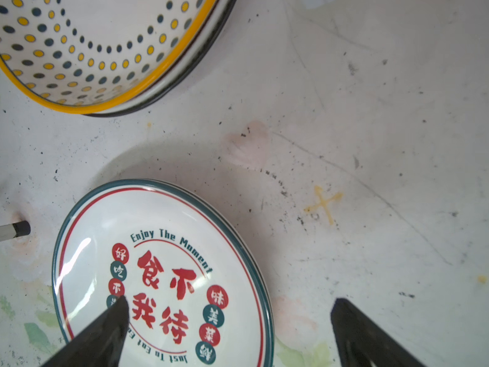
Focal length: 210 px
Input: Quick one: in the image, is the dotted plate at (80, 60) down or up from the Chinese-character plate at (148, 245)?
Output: Up.
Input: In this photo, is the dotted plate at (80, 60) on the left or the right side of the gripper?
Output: Left.
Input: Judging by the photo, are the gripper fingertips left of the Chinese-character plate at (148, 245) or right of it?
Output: Right.
